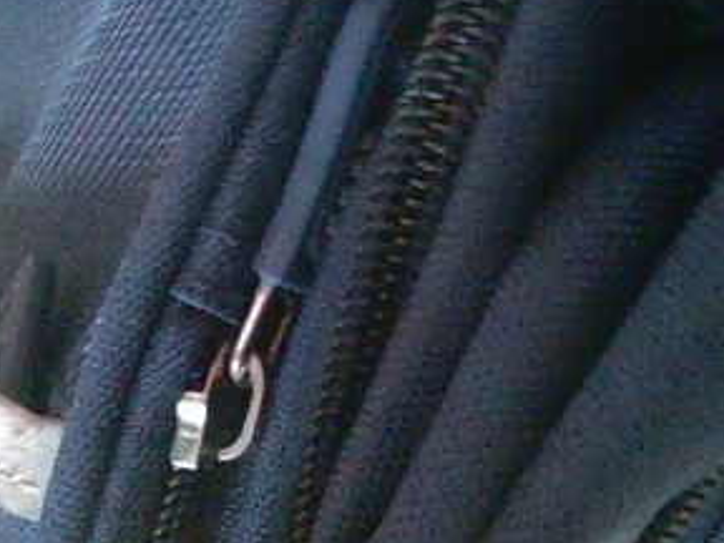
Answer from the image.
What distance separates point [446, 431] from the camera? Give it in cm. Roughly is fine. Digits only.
8
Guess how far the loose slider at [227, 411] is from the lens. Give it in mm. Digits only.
94
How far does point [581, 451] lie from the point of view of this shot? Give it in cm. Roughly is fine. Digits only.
8
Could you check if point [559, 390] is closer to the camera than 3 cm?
No
